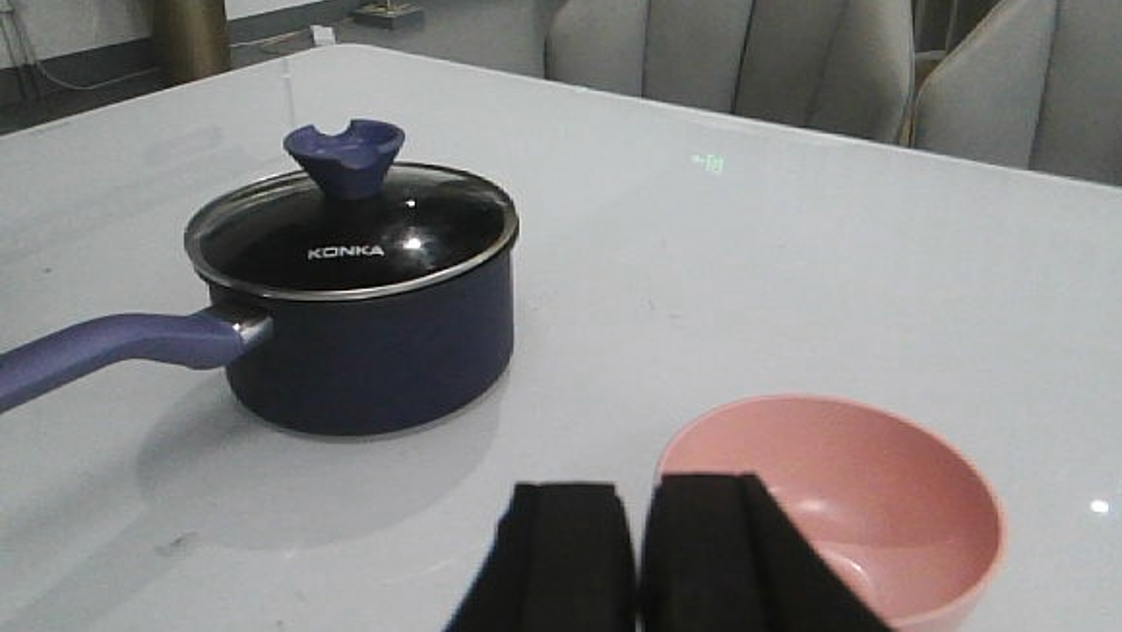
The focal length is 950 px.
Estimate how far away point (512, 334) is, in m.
0.553
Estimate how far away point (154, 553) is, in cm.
42.4
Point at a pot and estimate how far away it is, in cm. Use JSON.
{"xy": [369, 330], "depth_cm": 46.2}
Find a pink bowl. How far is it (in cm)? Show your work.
Pixel: (853, 514)
Edges: (724, 405), (987, 579)
Size in pixels = sqrt((987 - 724)**2 + (579 - 405)**2) = 315 px
True size ~ 13.0 cm
Depth = focal length * true size / size in pixels = 950 * 13.0 / 315 = 39.2 cm
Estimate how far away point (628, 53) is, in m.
1.288
